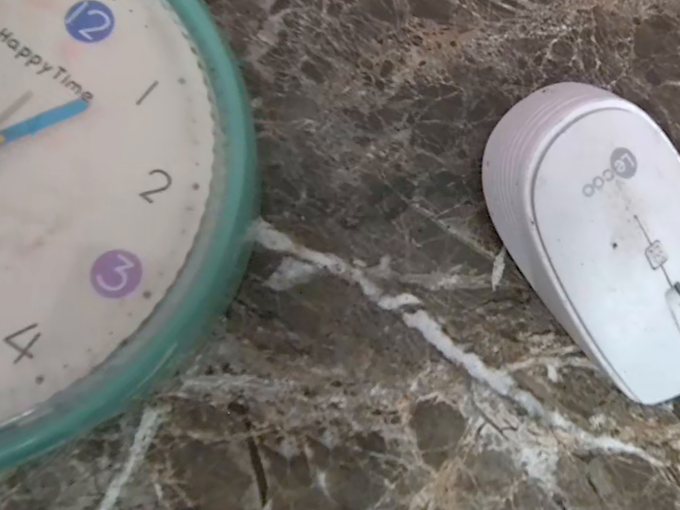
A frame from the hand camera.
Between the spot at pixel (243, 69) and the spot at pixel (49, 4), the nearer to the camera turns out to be the spot at pixel (49, 4).
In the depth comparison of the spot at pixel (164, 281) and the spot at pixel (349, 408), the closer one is the spot at pixel (164, 281).
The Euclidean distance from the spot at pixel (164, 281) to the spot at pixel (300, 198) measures 0.048 m.
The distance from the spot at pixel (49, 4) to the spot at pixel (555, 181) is 0.132 m.
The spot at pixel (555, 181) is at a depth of 0.169 m.
